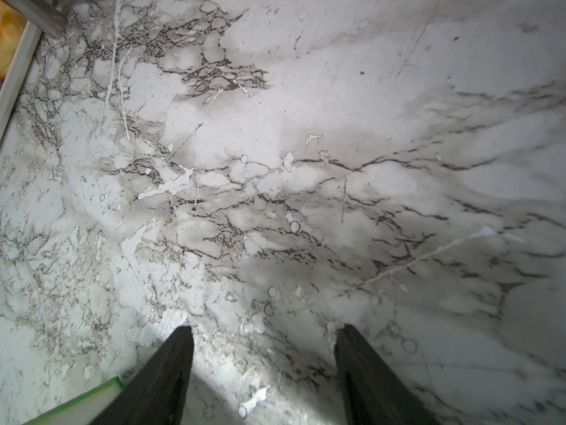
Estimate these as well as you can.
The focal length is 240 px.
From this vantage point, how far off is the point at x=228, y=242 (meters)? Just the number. 0.133
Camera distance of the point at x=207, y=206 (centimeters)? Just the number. 14.1
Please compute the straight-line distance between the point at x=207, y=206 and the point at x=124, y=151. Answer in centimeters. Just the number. 9.3
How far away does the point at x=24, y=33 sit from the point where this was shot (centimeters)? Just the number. 22.9
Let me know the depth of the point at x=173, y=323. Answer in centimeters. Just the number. 13.7
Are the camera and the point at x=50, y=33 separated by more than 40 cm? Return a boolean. false
